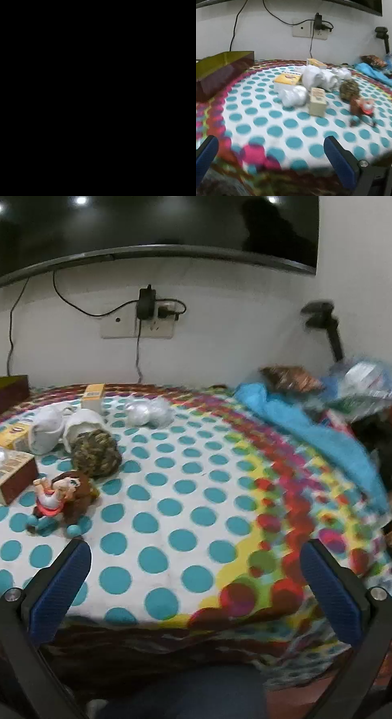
* **the surface at 248,94 vs the surface at 359,126 depth delta:** 6.7 cm.
* **the surface at 197,16 distance from the round table at 273,131:** 70.3 cm.
* **distance from the surface at 363,154 to the surface at 225,194:** 42.7 cm.
* **the round table at 273,131 z distance from camera:** 18.9 cm.
* **nearest pick (the surface at 225,194, the surface at 197,16):** The surface at 225,194.
* **distance from the surface at 248,94 to the surface at 267,134:** 13.6 cm.
